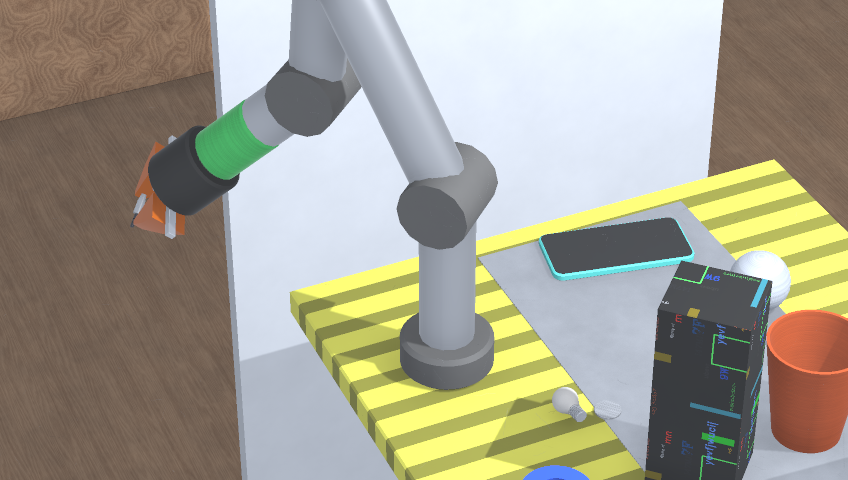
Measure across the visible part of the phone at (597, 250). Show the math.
True size ≈ 14.4 cm
Edges: (545, 258), (686, 238)
Apparent size = √((686 − 545)² + (258 − 238)²) = 142 px
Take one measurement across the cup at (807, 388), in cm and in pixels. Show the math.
True size ≈ 12.5 cm
Edges: (807, 310), (807, 452)
Apparent size = 452 − 310 = 142 px
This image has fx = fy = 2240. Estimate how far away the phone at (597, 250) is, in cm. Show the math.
Depth = focal length × true size / apparent size = 2240 × 14.4 / 142 = 227.2 cm
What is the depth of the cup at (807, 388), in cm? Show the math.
Depth = focal length × true size / apparent size = 2240 × 12.5 / 142 = 197.2 cm
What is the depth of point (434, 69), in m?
2.268
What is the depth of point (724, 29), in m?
3.879
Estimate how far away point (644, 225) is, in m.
2.230
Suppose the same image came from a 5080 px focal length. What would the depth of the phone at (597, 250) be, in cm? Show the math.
Depth = focal length × true size / apparent size = 5080 × 14.4 / 142 = 515.2 cm
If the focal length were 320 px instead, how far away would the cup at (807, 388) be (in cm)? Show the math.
Depth = focal length × true size / apparent size = 320 × 12.5 / 142 = 28.2 cm
